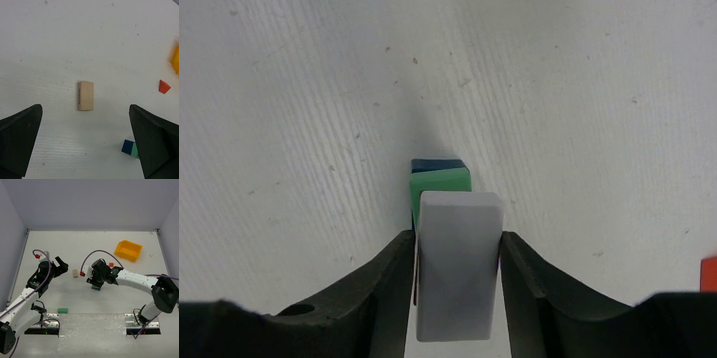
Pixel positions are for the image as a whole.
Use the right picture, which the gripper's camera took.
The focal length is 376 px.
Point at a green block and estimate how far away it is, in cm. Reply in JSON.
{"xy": [442, 182], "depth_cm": 17.9}
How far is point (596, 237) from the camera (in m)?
0.25
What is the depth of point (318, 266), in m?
0.22
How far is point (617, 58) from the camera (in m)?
0.22
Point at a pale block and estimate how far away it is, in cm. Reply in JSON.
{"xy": [456, 266], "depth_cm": 13.8}
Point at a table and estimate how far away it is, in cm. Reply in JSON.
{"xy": [294, 95], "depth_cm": 20.0}
